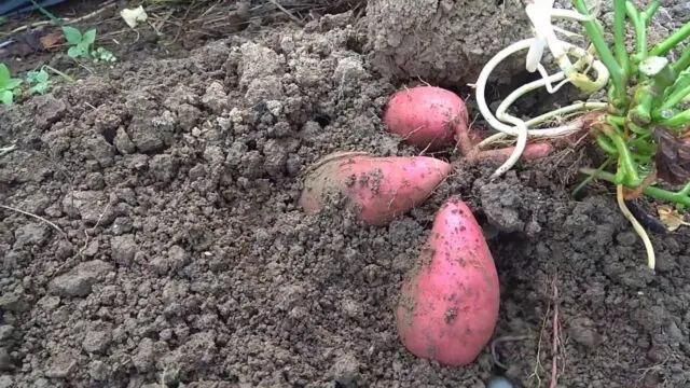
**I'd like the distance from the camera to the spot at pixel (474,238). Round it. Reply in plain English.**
The distance between the lens and the spot at pixel (474,238) is 97 cm.

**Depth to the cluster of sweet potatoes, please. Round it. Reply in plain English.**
The image puts the cluster of sweet potatoes at a depth of 97 cm.

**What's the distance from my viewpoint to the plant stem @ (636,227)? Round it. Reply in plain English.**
The plant stem @ (636,227) has a depth from the camera of 98 cm.

